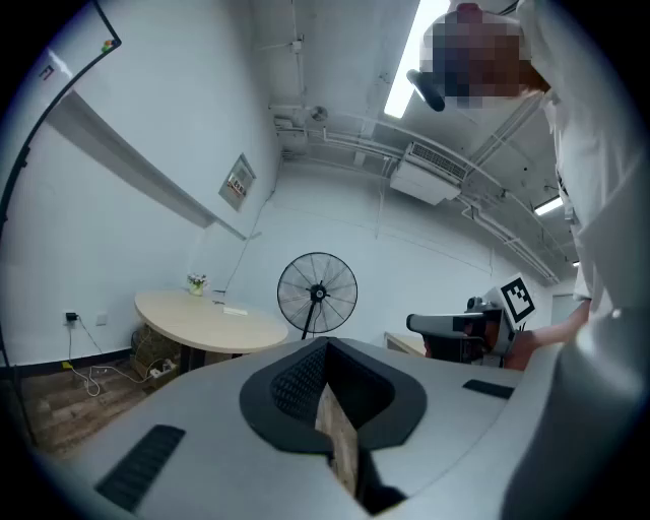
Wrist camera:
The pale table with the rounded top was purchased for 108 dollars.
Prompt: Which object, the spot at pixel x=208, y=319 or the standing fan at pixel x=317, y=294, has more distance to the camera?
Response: standing fan

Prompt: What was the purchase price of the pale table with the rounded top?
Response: 108 dollars

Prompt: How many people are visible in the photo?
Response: One person

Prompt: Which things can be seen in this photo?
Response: A round-topped table, a fan, a small bunch of flowers, ceiling lights, pipes, cables, a black-and-white square marker and a person in white are in view.

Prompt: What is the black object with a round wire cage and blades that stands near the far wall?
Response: A fan

